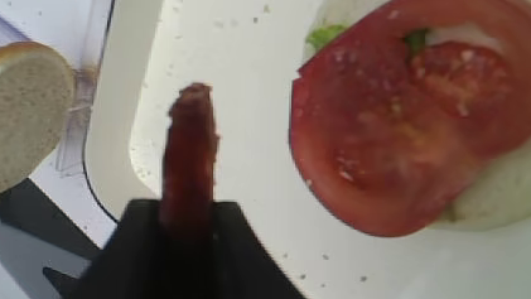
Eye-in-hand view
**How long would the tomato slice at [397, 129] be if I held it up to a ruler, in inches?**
about 3.5in

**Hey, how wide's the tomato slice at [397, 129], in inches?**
about 2.3in

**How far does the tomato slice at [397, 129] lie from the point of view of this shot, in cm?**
about 19.6cm

